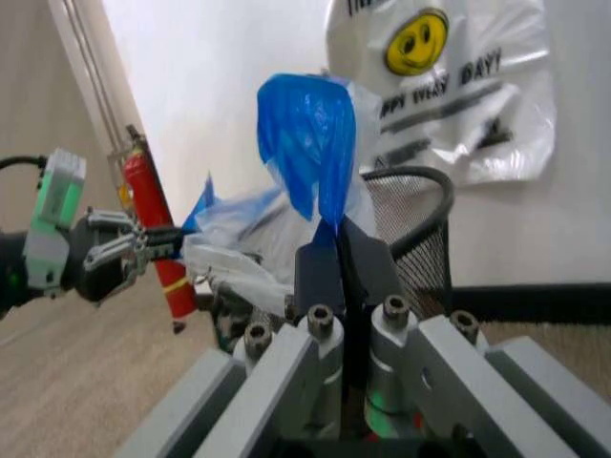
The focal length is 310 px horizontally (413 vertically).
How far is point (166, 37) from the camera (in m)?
0.764
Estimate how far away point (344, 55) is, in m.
0.476
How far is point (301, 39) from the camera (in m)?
0.580
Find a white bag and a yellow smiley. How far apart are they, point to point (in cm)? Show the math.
White bag: pixel (456, 69), depth ≈ 43.0 cm
Yellow smiley: pixel (416, 47), depth ≈ 47.0 cm
Offset across the image ≈ 5.8 cm
Depth offset = 47.0 − 43.0 = 4.0 cm
Distance = √(offset across the image² + depth offset²) = √(5.8² + 4.0²) = 7.0 cm
